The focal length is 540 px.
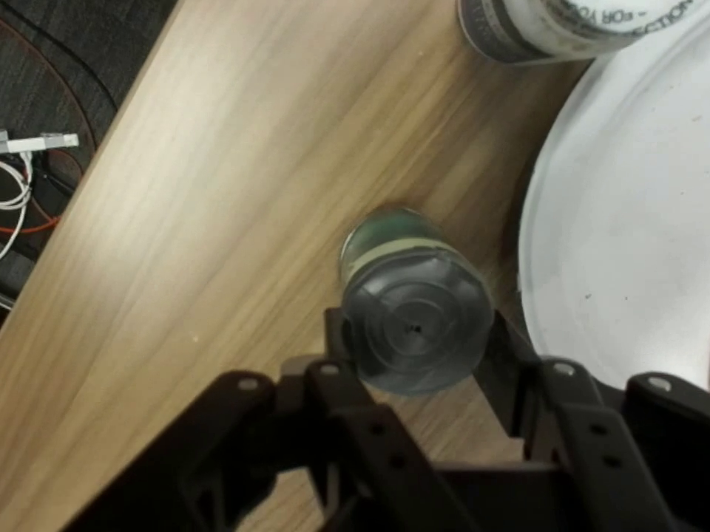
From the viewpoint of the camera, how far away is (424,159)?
0.214m

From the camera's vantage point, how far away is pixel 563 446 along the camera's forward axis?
96mm

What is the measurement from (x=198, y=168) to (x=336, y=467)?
14.8 centimetres

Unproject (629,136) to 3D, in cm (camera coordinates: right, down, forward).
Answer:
(10.1, -4.8, 20.9)

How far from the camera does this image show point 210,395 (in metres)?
0.112

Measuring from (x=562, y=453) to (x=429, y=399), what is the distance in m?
0.154

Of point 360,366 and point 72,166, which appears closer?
point 360,366

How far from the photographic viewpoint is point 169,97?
0.669ft

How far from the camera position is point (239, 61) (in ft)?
0.658

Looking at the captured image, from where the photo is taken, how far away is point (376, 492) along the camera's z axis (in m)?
0.081

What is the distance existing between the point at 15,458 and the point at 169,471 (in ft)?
0.727

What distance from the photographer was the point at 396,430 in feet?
0.319

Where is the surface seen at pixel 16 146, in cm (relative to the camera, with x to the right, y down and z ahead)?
(-78.1, -27.6, 120.4)

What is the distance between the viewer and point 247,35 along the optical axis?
7.80 inches

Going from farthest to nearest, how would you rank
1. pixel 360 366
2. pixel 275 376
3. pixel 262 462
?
pixel 275 376 > pixel 360 366 > pixel 262 462

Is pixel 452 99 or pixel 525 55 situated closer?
pixel 525 55

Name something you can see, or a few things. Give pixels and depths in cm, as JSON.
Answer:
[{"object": "dark grey lid", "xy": [418, 340], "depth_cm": 15.5}]

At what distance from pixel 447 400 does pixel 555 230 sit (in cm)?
9.2
